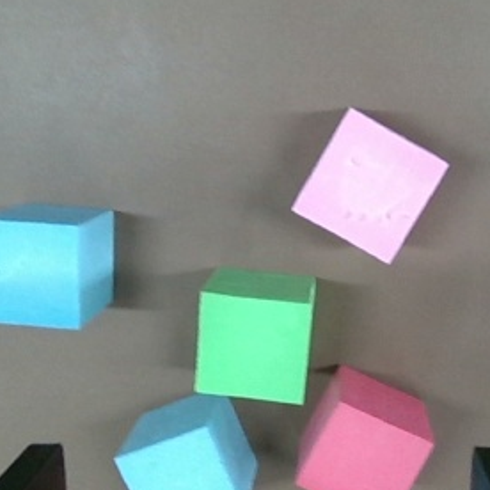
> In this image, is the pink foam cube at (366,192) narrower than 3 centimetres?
Nope.
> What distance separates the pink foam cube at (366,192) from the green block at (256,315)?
9.1 centimetres
